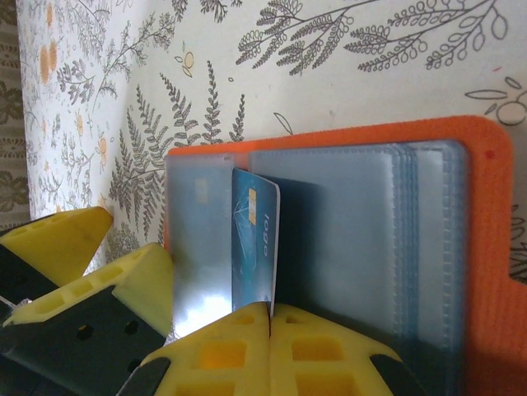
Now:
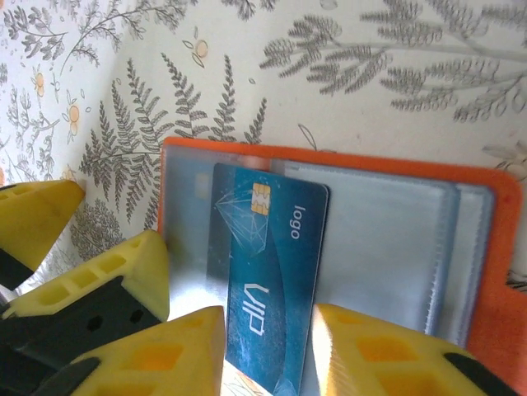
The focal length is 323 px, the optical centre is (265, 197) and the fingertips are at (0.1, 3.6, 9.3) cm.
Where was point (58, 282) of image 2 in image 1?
[58, 292]
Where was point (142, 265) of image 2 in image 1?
[137, 274]
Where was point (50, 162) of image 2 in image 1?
[89, 194]
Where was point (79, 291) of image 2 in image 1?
[73, 300]
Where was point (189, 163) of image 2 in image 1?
[187, 172]
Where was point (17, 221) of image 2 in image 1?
[53, 245]
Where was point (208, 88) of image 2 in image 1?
[197, 96]
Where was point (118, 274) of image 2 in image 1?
[112, 283]
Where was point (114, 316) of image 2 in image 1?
[105, 325]
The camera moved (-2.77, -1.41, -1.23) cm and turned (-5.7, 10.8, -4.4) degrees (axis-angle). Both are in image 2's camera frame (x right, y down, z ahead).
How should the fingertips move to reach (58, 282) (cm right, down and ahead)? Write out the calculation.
Match in image 1: (58, 292)
Lens distortion: small
With the camera's turn undone = (58, 292) rotated by (5.7, -10.8, 4.4) degrees = (-41, 249)
Disparity in x = -41 - 58 = -99 px
Pixels from centre = -41 - 265 = -306 px
Depth = (focal length × move right - pixels from centre × move ahead) / disparity = (323 × (-2.77) - (-306) × (-1.23)) / (-99) = (-894.71 - 376.38) / (-99) = -1271.09 / (-99) = 12.8 cm
Right of the camera = (x - centre x) × depth / focal length = (58 - 265) × 12.8 / 323 = -8.2 cm
Down from the camera = (y - centre y) × depth / focal length = (282 - 197) × 12.8 / 323 = 3.4 cm
Offset = (right, down, depth) - fingertips = (-8.2, 3.4, 12.8) - (0.1, 3.6, 9.3) = (-8.3, -0.2, 3.5) cm
Between the fingers? no
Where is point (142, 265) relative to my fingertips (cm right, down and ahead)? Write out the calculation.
Match in image 1: (137, 274)
Lens distortion: small
With the camera's turn undone = (137, 274) rotated by (5.7, -10.8, 4.4) degrees = (58, 233)
Disparity in x = 58 - 142 = -84 px
Pixels from centre = 58 - 265 = -207 px
Depth = (focal length × move right - pixels from centre × move ahead) / disparity = (323 × (-2.77) - (-207) × (-1.23)) / (-84) = (-894.71 - 254.61) / (-84) = -1149.32 / (-84) = 13.7 cm
Right of the camera = (x - centre x) × depth / focal length = (142 - 265) × 13.7 / 323 = -5.2 cm
Down from the camera = (y - centre y) × depth / focal length = (265 - 197) × 13.7 / 323 = 2.9 cm
Offset = (right, down, depth) - fingertips = (-5.2, 2.9, 13.7) - (0.1, 3.6, 9.3) = (-5.3, -0.7, 4.4) cm
Between the fingers? no
